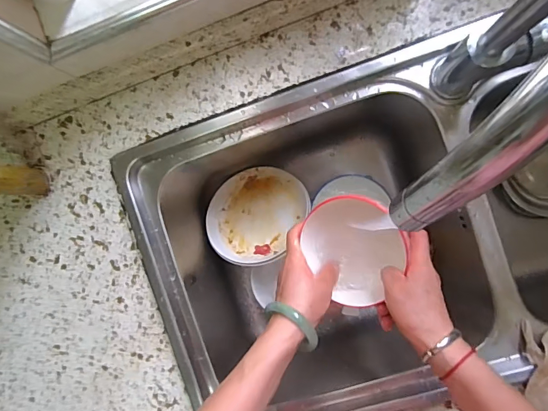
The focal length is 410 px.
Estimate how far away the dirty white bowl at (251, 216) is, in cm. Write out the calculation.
Endpoints: (206, 211), (309, 211)
Real size ≈ 16.7 cm
Size in the image = 309 − 206 = 103 px
Depth = focal length × real size ÷ size in the image = 410 × 16.7 ÷ 103 = 66.5 cm
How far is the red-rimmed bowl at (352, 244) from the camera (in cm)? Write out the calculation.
Endpoints: (352, 194), (352, 308)
Real size ≈ 13.3 cm
Size in the image = 308 − 194 = 114 px
Depth = focal length × real size ÷ size in the image = 410 × 13.3 ÷ 114 = 47.8 cm
